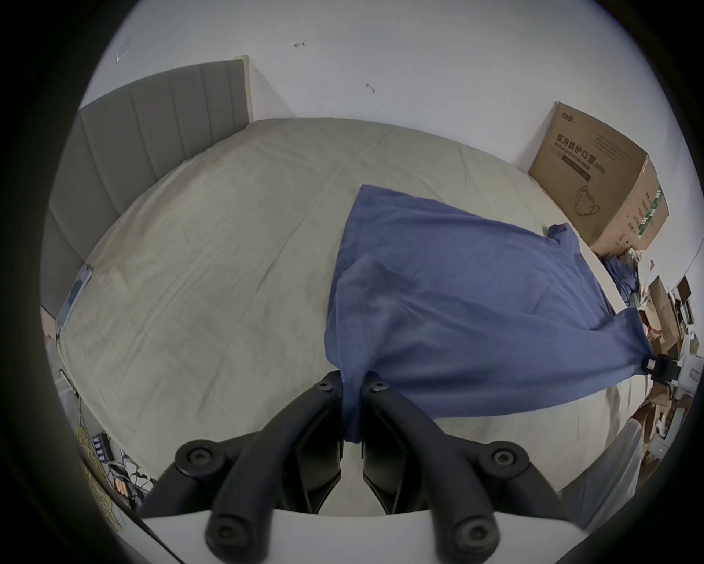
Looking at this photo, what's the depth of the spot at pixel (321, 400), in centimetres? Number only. 7.6
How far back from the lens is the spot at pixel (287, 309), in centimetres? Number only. 20.0
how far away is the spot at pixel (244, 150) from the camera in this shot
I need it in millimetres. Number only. 471
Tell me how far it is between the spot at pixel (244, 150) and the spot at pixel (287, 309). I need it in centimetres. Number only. 55.0
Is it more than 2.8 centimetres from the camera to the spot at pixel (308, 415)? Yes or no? yes
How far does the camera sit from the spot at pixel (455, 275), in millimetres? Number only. 233
